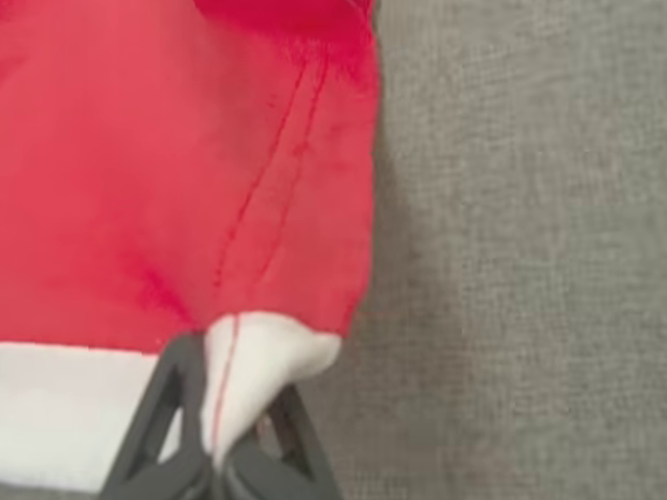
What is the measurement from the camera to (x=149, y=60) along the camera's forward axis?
7.73 inches

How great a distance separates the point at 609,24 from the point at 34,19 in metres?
0.158

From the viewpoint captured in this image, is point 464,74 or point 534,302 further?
point 464,74

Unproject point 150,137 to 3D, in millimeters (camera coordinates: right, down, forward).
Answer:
(-41, -25, 184)

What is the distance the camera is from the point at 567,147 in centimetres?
16.7

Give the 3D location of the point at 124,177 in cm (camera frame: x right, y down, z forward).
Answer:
(-4.8, -1.7, 18.5)

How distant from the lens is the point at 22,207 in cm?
19.4

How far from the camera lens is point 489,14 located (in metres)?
0.195

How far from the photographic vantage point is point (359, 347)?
0.162 metres

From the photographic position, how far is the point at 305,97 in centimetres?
19.4

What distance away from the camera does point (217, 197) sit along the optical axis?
0.539 ft

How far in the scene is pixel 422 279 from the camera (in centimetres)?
16.4

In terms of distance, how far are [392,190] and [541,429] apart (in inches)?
2.45

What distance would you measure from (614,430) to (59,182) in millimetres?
136

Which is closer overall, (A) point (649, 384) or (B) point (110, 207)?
(A) point (649, 384)

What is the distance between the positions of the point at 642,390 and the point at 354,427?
5.0 cm

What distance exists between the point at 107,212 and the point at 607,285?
107mm

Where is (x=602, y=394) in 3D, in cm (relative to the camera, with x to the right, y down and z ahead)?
(4.4, 2.4, 13.9)

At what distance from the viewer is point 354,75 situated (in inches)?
7.96

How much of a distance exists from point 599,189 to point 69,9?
0.156 m
